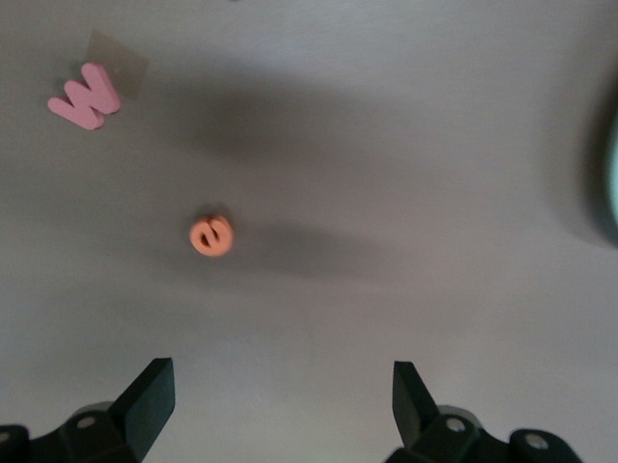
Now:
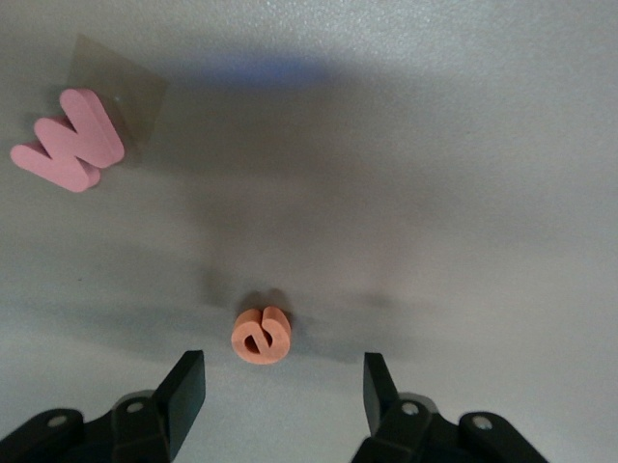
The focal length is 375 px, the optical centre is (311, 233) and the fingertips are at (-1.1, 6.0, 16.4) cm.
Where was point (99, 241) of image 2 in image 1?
[102, 164]
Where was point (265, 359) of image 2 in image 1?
[214, 251]
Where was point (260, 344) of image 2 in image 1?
[210, 240]
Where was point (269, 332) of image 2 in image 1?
[217, 231]
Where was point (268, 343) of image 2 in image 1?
[216, 239]
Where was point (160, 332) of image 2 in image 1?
[139, 233]
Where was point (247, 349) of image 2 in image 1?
[201, 243]
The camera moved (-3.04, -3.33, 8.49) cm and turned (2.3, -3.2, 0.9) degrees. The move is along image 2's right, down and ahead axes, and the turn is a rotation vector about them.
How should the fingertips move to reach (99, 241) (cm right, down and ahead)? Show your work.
Match in image 1: (102, 164)
Lens distortion: small
With the camera's turn undone = (102, 164) rotated by (-2.3, 3.2, -0.9) degrees = (129, 184)
Shift in y = 184 - 241 = -57 px
Pixels from centre = 184 - 233 = -49 px
Depth = (focal length · move down - pixels from centre · move ahead) / shift = (375 · (-3.33) - (-49) · 8.49) / (-57) = (-1248.75 - (-416.01)) / (-57) = -832.74 / (-57) = 14.6 cm
Right of the camera = (x - centre x) · depth / focal length = (99 - 311) · 14.6 / 375 = -8.3 cm
Down from the camera = (y - centre y) · depth / focal length = (241 - 233) · 14.6 / 375 = 0.3 cm
From the fingertips = (right, down, depth) - fingertips = (-8.3, 0.3, 14.6) - (-1.1, 6.0, 16.4) = (-7.2, -5.7, -1.8) cm
Is that point where the fingertips would close? no
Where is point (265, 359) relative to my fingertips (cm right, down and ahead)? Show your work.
Match in image 1: (214, 251)
Lens distortion: small
With the camera's turn undone = (214, 251) rotated by (-2.3, 3.2, -0.9) degrees = (236, 267)
Shift in y = 267 - 359 = -92 px
Pixels from centre = 267 - 233 = 34 px
Depth = (focal length · move down - pixels from centre · move ahead) / shift = (375 · (-3.33) - 34 · 8.49) / (-92) = (-1248.75 - 288.66) / (-92) = -1537.41 / (-92) = 16.7 cm
Right of the camera = (x - centre x) · depth / focal length = (265 - 311) · 16.7 / 375 = -2.0 cm
Down from the camera = (y - centre y) · depth / focal length = (359 - 233) · 16.7 / 375 = 5.6 cm
From the fingertips = (right, down, depth) - fingertips = (-2.0, 5.6, 16.7) - (-1.1, 6.0, 16.4) = (-0.9, -0.4, 0.3) cm
Is that point where the fingertips would close? yes
